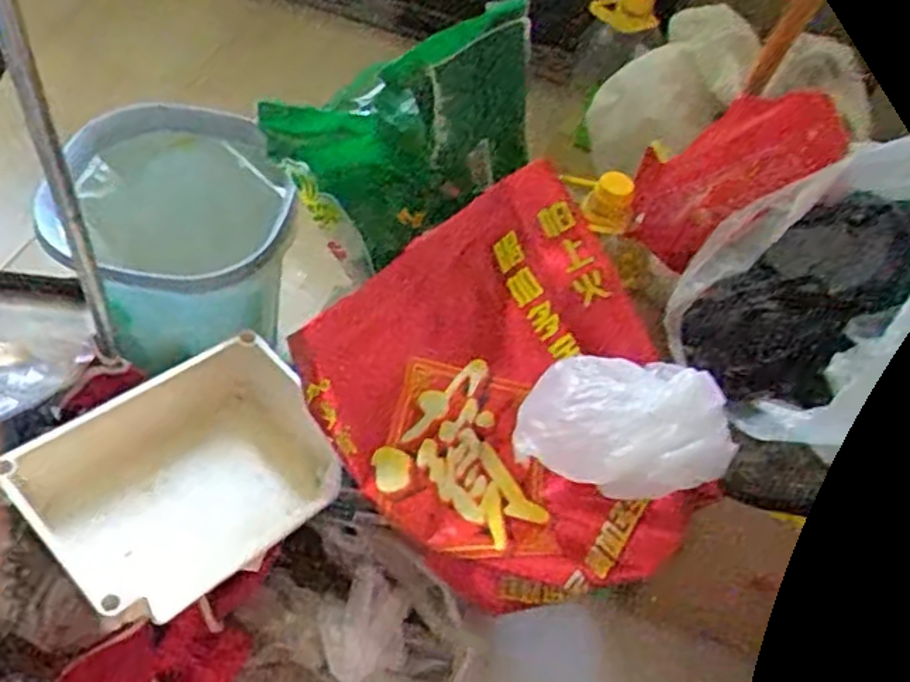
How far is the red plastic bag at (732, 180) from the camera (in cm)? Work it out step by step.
Edges: (629, 234), (827, 95)
True size ≈ 27.1 cm
Apparent size = √((827 − 629)² + (234 − 95)²) = 242 px
Focal length ≈ 840 px
Depth = focal length × true size / apparent size = 840 × 27.1 / 242 = 94.1 cm
